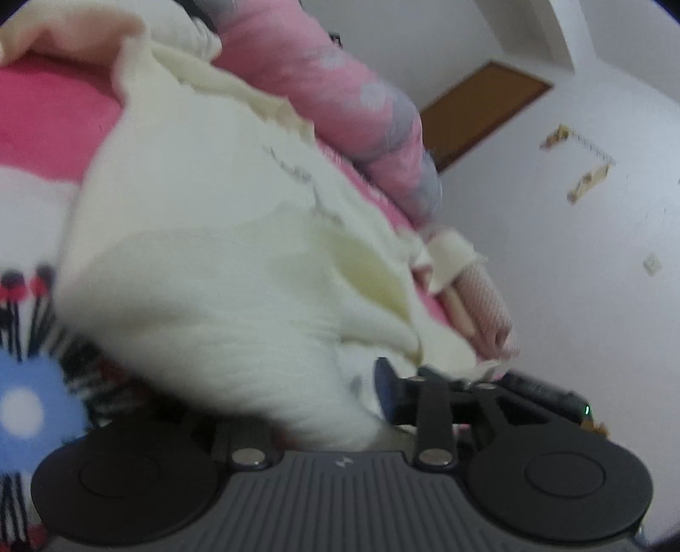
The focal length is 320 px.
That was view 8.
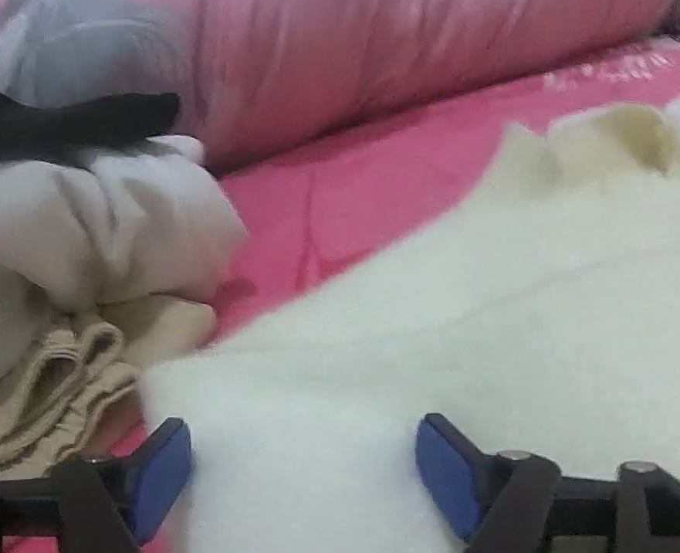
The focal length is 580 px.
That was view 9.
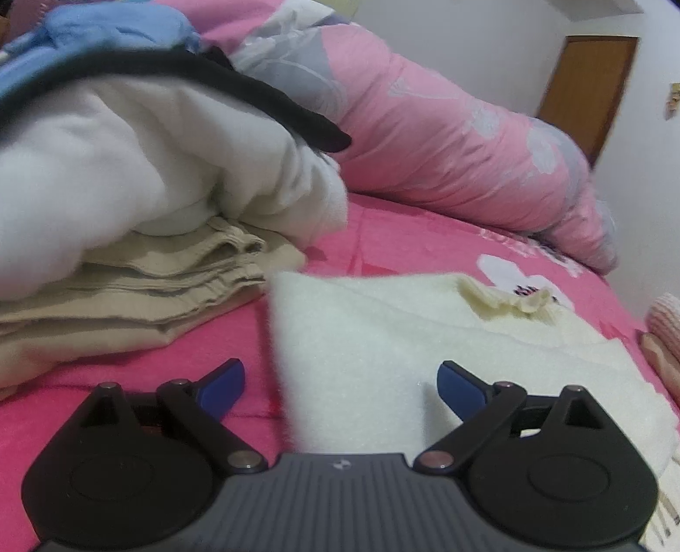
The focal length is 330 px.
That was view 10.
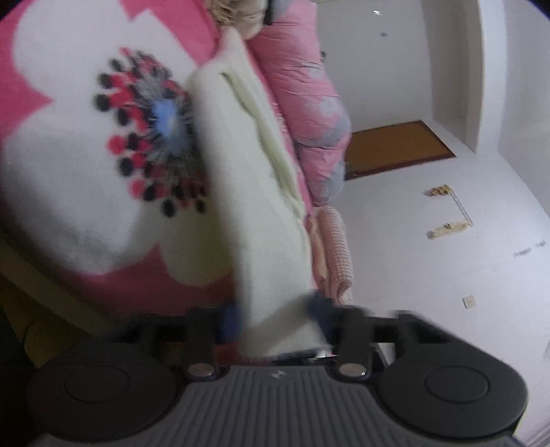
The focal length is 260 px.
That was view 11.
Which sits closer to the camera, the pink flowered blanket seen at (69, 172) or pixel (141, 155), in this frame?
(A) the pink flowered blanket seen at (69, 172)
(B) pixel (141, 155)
A
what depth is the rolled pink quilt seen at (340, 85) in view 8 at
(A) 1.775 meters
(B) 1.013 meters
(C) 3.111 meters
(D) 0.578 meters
D
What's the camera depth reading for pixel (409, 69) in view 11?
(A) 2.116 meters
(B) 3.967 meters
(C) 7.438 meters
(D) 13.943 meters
A
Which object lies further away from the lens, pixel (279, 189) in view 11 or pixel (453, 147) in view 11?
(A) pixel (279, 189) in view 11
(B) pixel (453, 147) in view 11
B
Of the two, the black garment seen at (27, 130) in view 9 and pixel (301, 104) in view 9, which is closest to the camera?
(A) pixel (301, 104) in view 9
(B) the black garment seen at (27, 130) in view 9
B
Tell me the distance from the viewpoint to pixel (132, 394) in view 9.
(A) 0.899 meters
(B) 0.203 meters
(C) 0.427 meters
B
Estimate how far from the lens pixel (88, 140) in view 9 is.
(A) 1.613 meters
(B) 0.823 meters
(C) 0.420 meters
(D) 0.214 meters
D
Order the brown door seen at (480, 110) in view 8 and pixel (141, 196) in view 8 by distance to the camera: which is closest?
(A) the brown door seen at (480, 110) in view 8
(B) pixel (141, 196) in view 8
B
